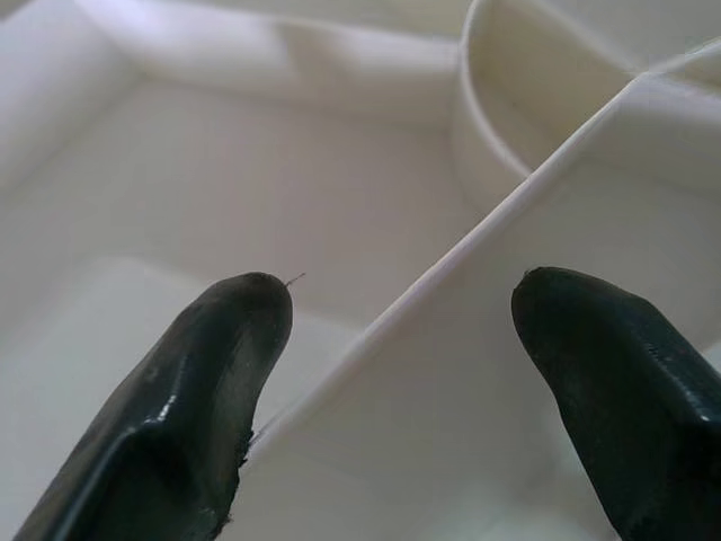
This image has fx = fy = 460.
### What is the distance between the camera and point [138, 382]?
0.06 metres.

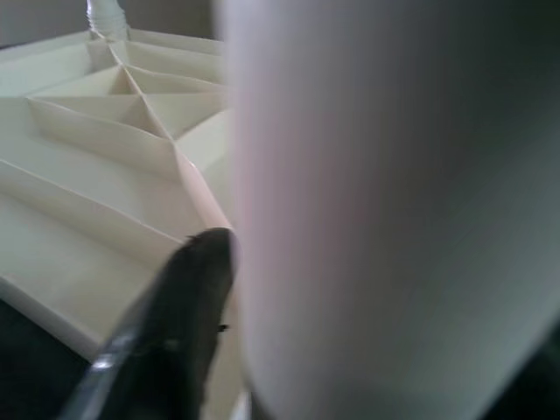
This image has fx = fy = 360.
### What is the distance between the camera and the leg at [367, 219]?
0.06 metres.

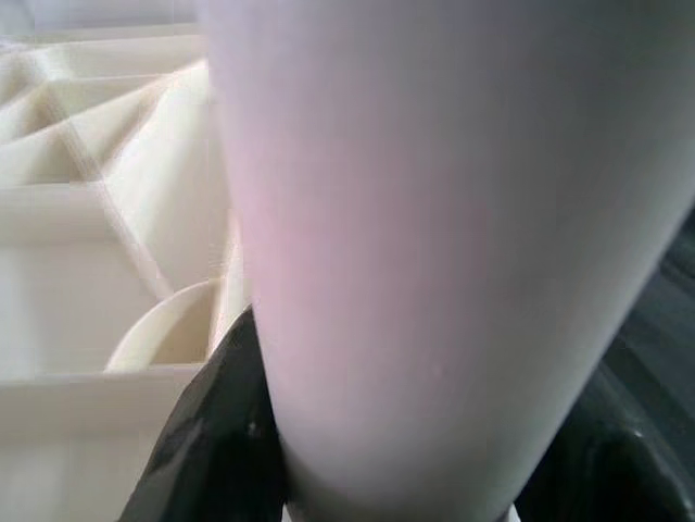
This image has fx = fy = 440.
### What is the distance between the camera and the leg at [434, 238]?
0.05 metres.

